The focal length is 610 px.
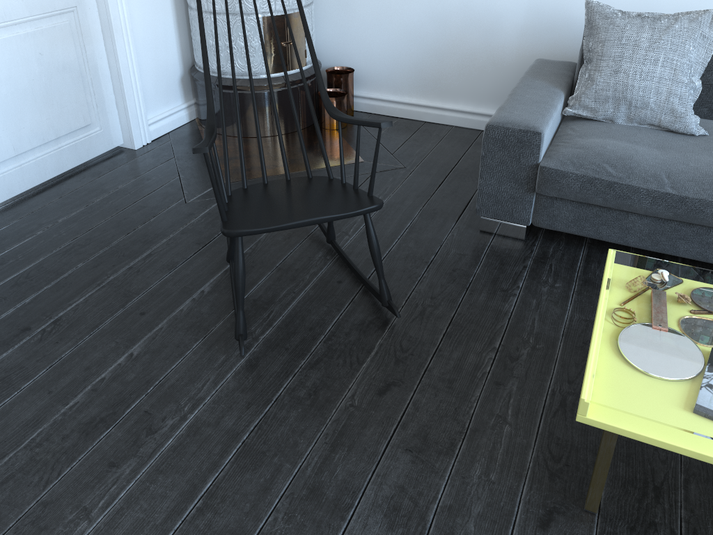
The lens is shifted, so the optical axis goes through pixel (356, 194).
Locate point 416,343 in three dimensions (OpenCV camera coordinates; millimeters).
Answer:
(189, 471, 1945)

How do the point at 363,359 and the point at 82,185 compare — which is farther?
the point at 82,185

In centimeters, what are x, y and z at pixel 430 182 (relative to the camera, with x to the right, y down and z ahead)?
(36, -6, 296)

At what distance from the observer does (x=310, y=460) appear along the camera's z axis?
5.11ft

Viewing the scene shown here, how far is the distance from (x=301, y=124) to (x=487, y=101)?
42.3 inches

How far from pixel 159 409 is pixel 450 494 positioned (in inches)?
32.3

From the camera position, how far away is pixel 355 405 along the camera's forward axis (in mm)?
1715

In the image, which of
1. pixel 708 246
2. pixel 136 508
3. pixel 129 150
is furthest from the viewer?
pixel 129 150

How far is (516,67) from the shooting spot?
334 centimetres

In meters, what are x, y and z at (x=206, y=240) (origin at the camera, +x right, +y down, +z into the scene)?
(-0.61, 0.19, 2.50)

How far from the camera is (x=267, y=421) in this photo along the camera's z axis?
5.48 ft

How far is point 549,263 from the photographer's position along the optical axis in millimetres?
2336

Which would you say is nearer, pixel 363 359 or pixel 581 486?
pixel 581 486

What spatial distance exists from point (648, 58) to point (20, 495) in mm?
2533

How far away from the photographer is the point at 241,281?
187 cm

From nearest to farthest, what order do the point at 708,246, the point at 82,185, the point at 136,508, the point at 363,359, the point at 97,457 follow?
the point at 136,508 → the point at 97,457 → the point at 363,359 → the point at 708,246 → the point at 82,185

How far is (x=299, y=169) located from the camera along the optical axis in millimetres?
3089

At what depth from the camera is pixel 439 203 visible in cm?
277

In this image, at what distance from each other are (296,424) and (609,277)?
10.9m

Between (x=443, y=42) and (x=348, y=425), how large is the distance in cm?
239

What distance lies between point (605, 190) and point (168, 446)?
5.42ft

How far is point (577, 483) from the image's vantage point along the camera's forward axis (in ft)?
4.90

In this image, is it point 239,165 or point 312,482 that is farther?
point 239,165
